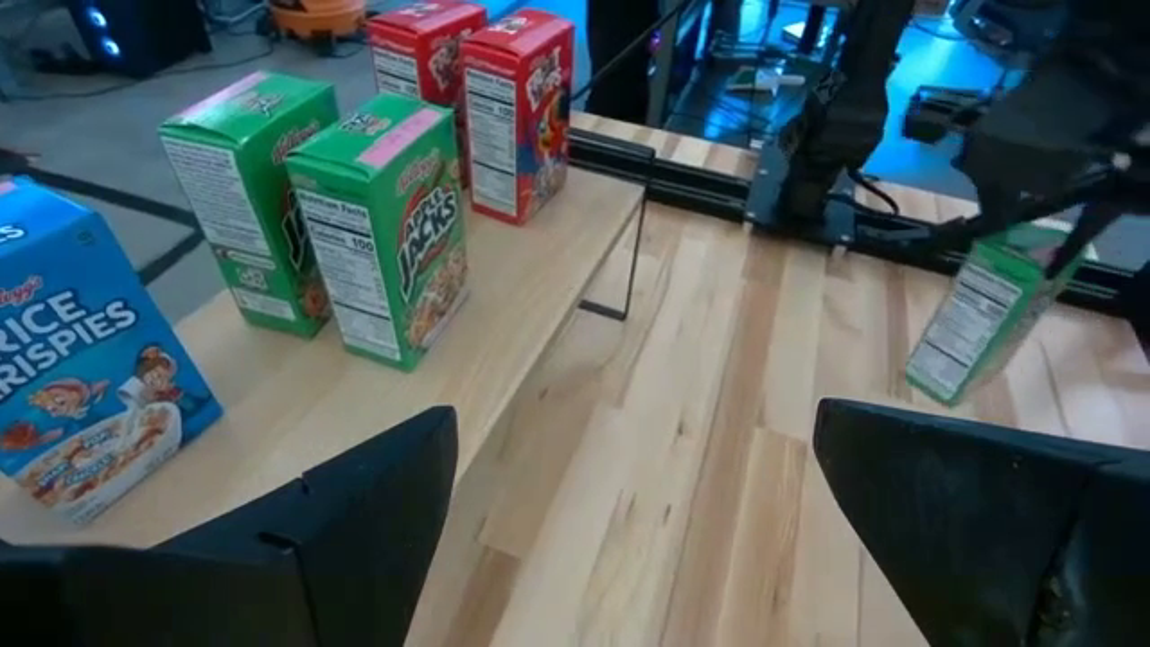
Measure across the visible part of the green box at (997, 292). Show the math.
Real size ≈ 13.8 cm
Endpoints: (923, 392), (1046, 228)
Apparent size = √((1046 − 923)² + (392 − 228)²) = 205 px
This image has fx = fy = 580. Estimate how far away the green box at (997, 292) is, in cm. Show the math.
Distance from the camera = focal length × real size ÷ apparent size = 580 × 13.8 ÷ 205 = 39.0 cm
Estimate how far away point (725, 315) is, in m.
0.595
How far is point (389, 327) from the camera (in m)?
0.295
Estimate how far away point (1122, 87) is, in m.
0.280
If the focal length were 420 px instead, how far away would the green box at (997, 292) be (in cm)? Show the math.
Distance from the camera = focal length × real size ÷ apparent size = 420 × 13.8 ÷ 205 = 28.3 cm
